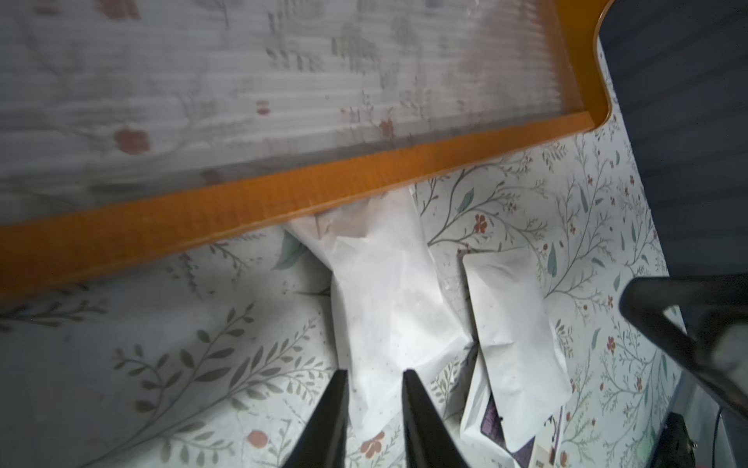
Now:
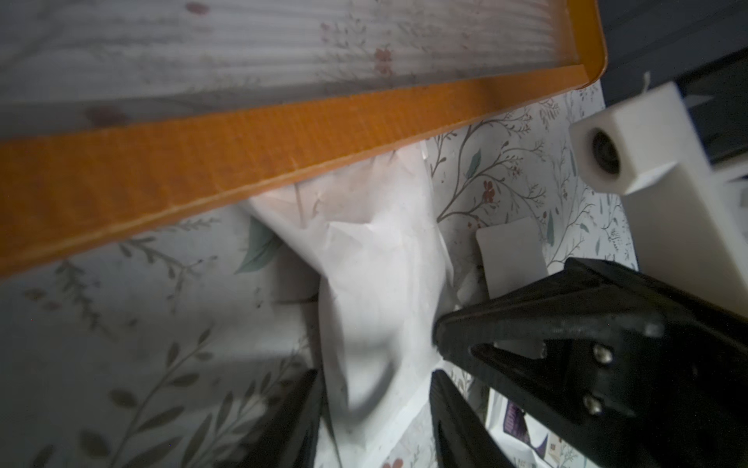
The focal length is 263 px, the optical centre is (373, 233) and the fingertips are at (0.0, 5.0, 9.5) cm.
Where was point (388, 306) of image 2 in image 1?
[378, 294]
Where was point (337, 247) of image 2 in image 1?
[341, 252]
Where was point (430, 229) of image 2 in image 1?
[417, 244]
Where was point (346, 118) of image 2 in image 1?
[348, 173]
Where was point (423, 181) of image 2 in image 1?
[409, 209]
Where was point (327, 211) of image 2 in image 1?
[335, 230]
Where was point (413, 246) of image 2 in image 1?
[401, 255]
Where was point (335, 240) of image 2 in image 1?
[339, 247]
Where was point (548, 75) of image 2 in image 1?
[548, 124]
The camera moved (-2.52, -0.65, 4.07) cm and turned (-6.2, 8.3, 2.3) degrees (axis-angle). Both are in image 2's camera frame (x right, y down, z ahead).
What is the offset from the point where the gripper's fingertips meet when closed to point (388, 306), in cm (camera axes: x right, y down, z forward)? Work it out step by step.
Match in image 1: (378, 294)
Lens distortion: small
Without the rotation = (378, 294) rotated by (6.2, -8.3, -2.3) degrees = (342, 265)
Disparity in x = 342 - 388 = -46 px
Pixels from centre = 342 - 373 = -31 px
Depth = (focal length * move right - pixels from centre * move ahead) / disparity = (263 * (-2.52) - (-31) * 4.07) / (-46) = (-662.76 - (-126.17)) / (-46) = -536.59 / (-46) = 11.7 cm
Right of the camera ~ 0.7 cm
Down from the camera ~ 3.0 cm
Offset = (right, down, depth) - fingertips = (0.7, 3.0, 11.7) - (0.0, 5.0, 9.5) = (0.7, -2.0, 2.2) cm
Between the fingers? no
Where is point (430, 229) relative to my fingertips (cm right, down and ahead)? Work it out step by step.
Match in image 1: (417, 244)
Lens distortion: small
Without the rotation = (417, 244) rotated by (6.2, -8.3, -2.3) degrees = (378, 215)
Disparity in x = 378 - 430 = -52 px
Pixels from centre = 378 - 373 = 5 px
Depth = (focal length * move right - pixels from centre * move ahead) / disparity = (263 * (-2.52) - 5 * 4.07) / (-52) = (-662.76 - 20.35) / (-52) = -683.11 / (-52) = 13.1 cm
Right of the camera = (x - centre x) * depth / focal length = (430 - 373) * 13.1 / 263 = 2.8 cm
Down from the camera = (y - centre y) * depth / focal length = (229 - 233) * 13.1 / 263 = -0.2 cm
Offset = (right, down, depth) - fingertips = (2.8, -0.2, 13.1) - (0.0, 5.0, 9.5) = (2.8, -5.2, 3.6) cm
Between the fingers? no
